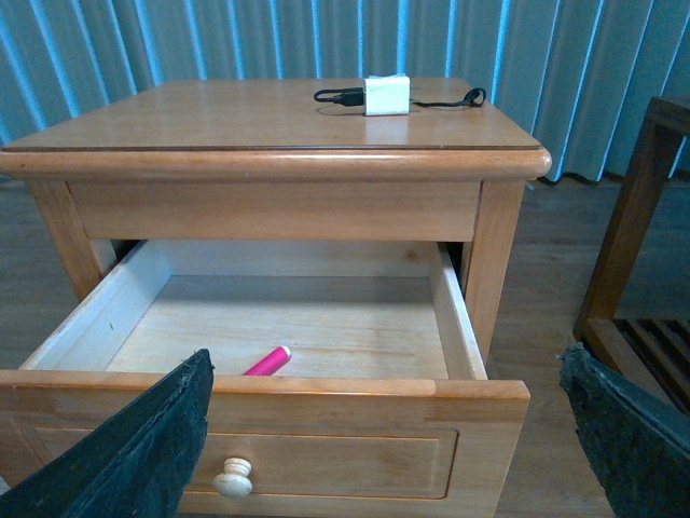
- the open top drawer at [464, 325] L-R distance from jaws (millimetres): right: 90
- depth to the open top drawer at [464, 325] (millimetres): 358
- Up/down to aim the jaws at the round pale knob at [234, 477] (camera frame): down
- the pink marker at [267, 362] left or right of hand: left
